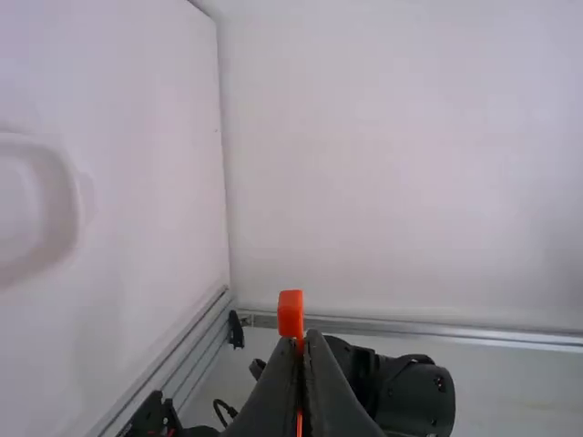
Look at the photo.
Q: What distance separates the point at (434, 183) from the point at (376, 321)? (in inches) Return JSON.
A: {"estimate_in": 15.5}
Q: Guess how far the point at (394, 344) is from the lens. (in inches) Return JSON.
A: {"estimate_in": 37.5}
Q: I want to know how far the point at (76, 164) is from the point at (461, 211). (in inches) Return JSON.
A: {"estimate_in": 31.8}
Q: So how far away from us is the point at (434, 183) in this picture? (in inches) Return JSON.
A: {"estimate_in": 34.3}
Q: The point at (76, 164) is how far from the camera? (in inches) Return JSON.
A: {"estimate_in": 17.8}
